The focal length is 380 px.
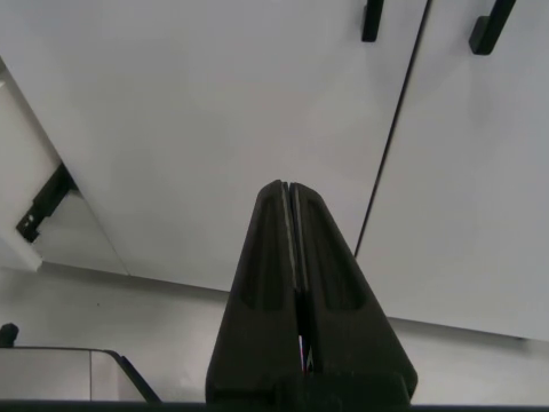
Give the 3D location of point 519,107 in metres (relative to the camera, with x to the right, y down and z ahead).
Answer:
(0.214, -0.086, 0.332)

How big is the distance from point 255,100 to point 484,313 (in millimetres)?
497

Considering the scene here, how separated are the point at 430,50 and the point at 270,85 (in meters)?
0.137

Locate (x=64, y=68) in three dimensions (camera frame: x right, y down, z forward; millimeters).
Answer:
(-205, -135, 357)

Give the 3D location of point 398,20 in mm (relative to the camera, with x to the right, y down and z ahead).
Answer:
(95, -143, 289)

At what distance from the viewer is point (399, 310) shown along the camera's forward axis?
641mm

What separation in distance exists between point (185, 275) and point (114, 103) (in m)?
0.347

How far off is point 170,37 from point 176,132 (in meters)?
0.106

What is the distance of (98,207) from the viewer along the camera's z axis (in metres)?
0.529

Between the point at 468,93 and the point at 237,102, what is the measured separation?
0.207 m

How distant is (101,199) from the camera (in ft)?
1.679

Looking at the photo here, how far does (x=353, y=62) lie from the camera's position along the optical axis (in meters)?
0.321

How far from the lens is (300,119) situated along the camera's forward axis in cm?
37.1

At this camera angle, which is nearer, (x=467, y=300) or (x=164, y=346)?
(x=467, y=300)

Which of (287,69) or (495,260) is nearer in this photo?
(287,69)

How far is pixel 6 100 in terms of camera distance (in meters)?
0.395

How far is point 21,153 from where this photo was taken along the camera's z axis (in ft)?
1.407

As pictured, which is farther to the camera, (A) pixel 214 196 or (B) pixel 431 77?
(A) pixel 214 196

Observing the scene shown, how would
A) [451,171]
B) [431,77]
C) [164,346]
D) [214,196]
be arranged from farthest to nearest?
1. [164,346]
2. [214,196]
3. [451,171]
4. [431,77]

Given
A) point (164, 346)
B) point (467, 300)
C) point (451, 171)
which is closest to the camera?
point (451, 171)

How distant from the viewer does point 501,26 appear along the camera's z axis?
0.267 meters

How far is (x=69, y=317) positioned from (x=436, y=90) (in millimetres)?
746

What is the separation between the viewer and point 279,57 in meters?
0.324
